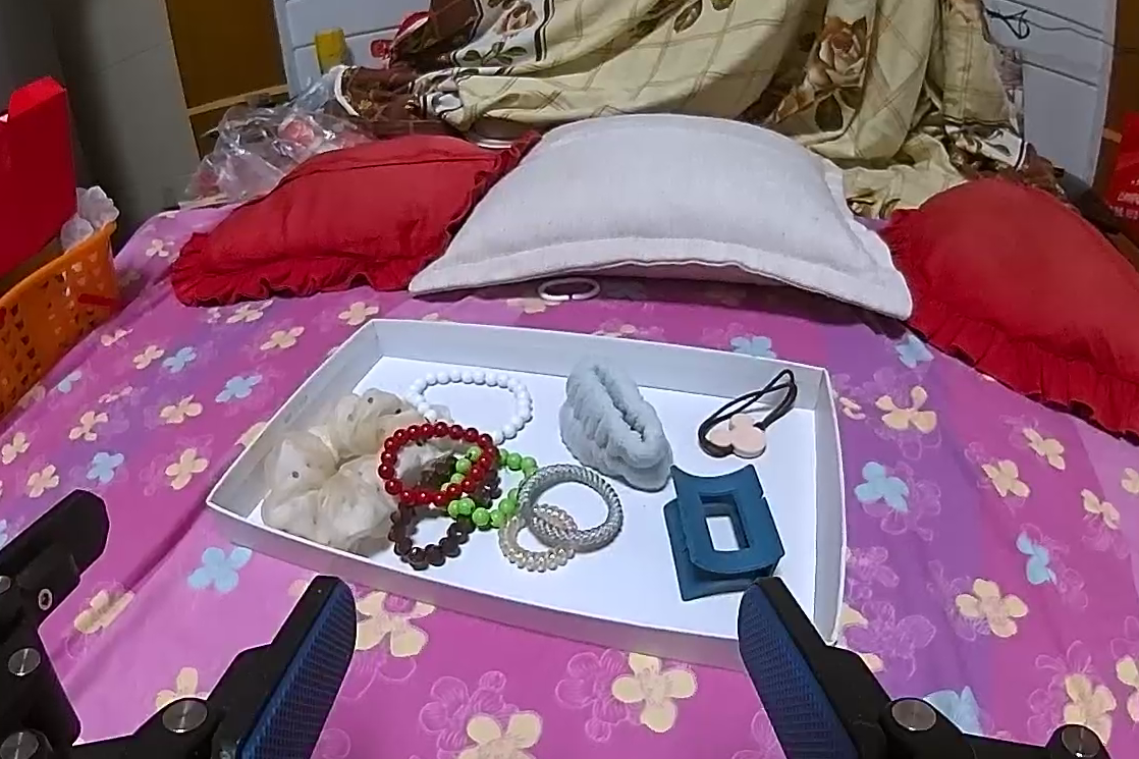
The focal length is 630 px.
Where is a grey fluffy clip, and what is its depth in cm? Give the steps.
Location: (619, 433)
Opposite edges: (570, 373), (655, 491)
Span in the image = √((655 − 570)² + (491 − 373)²) = 145 px
Physical span ≈ 8.3 cm
Distance from the camera = focal length × physical span ÷ span in the image = 630 × 8.3 ÷ 145 = 36.1 cm
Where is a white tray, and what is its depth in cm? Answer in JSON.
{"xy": [828, 476], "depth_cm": 32.5}
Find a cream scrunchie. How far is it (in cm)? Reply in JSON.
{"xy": [329, 476], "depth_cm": 34.3}
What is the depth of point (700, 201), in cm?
47.9
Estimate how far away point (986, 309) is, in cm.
42.4
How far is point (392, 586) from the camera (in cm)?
30.1
